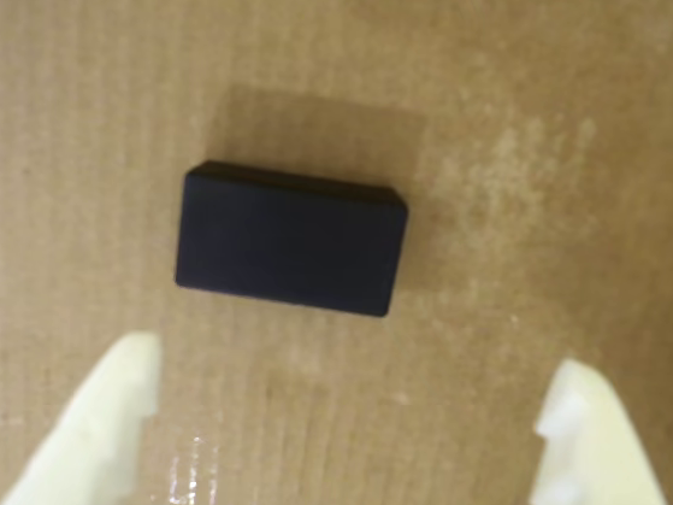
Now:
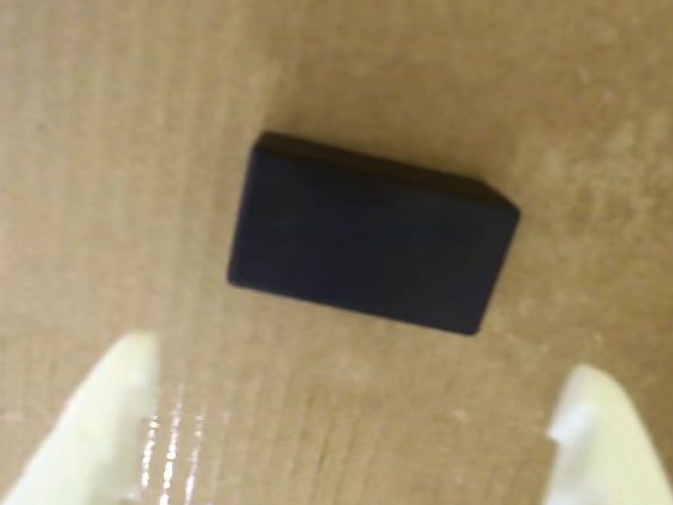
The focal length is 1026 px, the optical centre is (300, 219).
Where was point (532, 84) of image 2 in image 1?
[422, 106]
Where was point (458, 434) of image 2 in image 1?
[401, 416]
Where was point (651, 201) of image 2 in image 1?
[541, 195]
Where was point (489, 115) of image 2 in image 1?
[389, 133]
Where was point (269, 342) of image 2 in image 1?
[228, 342]
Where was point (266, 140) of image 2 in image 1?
[203, 166]
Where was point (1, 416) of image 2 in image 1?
[6, 421]
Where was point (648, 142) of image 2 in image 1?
[525, 147]
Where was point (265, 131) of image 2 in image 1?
[206, 161]
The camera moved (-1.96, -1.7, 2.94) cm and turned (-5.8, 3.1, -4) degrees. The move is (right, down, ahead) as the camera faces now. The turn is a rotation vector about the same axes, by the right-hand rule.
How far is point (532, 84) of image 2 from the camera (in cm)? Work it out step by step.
Match in image 1: (422, 106)
Lens distortion: small
Corrected for the turn = (422, 106) rotated by (5.8, -3.1, 4) degrees = (379, 7)
Disparity in x = 379 - 532 = -153 px
Pixels from centre = 379 - 300 = 79 px
Depth = (focal length * move right - pixels from centre * move ahead) / disparity = (1026 * (-1.96) - 79 * 2.94) / (-153) = (-2010.96 - 232.26) / (-153) = -2243.22 / (-153) = 14.7 cm
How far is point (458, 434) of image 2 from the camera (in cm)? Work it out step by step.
Match in image 1: (401, 416)
Lens distortion: small
Corrected for the turn = (401, 416) rotated by (5.8, -3.1, 4) degrees = (334, 314)
Disparity in x = 334 - 458 = -124 px
Pixels from centre = 334 - 300 = 34 px
Depth = (focal length * move right - pixels from centre * move ahead) / disparity = (1026 * (-1.96) - 34 * 2.94) / (-124) = (-2010.96 - 99.96) / (-124) = -2110.92 / (-124) = 17.0 cm
